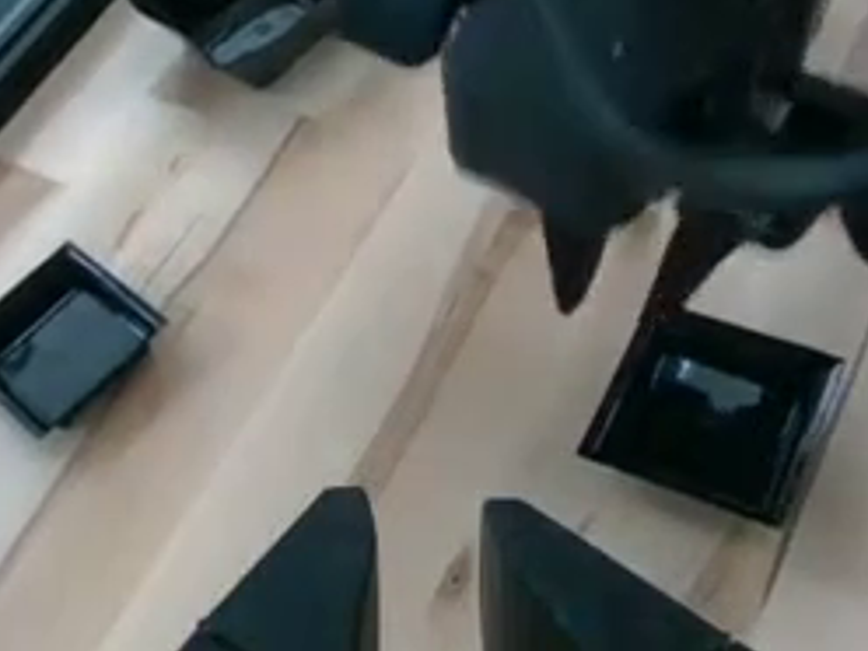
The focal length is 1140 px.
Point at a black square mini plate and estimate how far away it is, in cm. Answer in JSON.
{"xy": [54, 341], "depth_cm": 42.7}
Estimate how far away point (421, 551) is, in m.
0.36
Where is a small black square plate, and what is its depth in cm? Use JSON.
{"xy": [722, 400], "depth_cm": 35.1}
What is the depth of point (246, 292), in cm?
42.7
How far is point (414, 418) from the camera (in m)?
0.38
